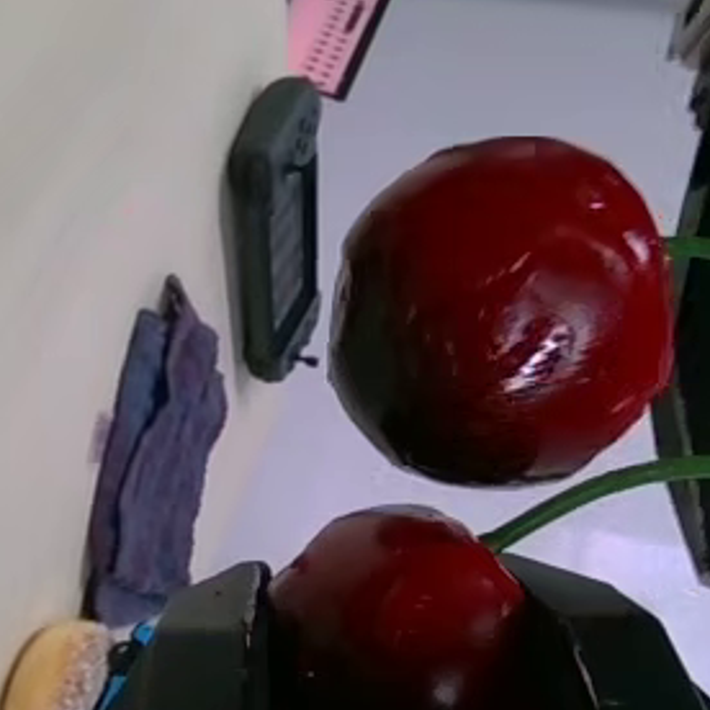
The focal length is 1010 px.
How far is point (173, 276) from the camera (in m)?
0.541
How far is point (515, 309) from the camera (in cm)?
8.3
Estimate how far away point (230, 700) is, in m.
0.072
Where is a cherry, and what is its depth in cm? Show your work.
Position in the image: (502, 307)
Endpoints: (501, 140), (501, 482)
Apparent span = 482 - 140 = 342 px
Physical span ≈ 3.0 cm
Depth = focal length * physical span / apparent span = 1010 * 3.0 / 342 = 8.9 cm
